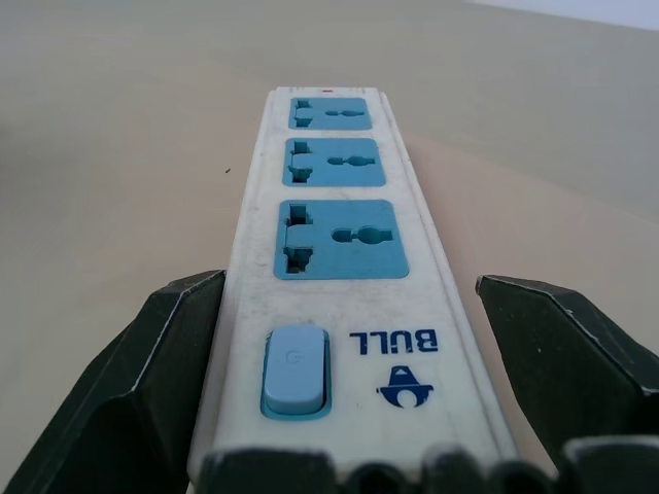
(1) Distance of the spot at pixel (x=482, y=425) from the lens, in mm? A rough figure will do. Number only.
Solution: 68
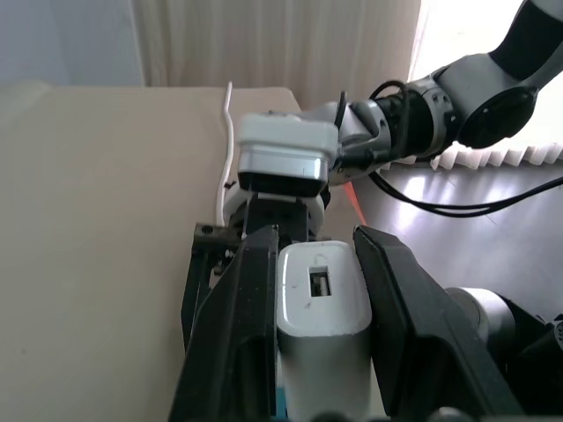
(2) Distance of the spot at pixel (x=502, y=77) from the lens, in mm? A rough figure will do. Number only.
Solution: 274
